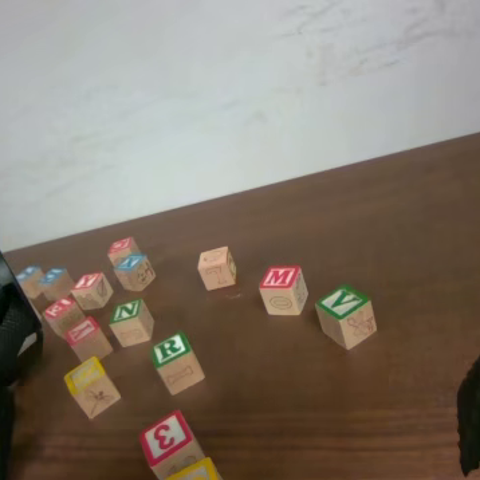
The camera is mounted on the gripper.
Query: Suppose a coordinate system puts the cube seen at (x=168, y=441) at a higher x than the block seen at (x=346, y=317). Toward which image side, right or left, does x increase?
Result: Left.
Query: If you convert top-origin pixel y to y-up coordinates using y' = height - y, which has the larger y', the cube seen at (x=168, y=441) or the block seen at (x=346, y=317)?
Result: The block.
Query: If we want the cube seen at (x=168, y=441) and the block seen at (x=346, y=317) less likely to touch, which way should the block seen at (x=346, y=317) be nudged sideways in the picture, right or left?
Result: Right.
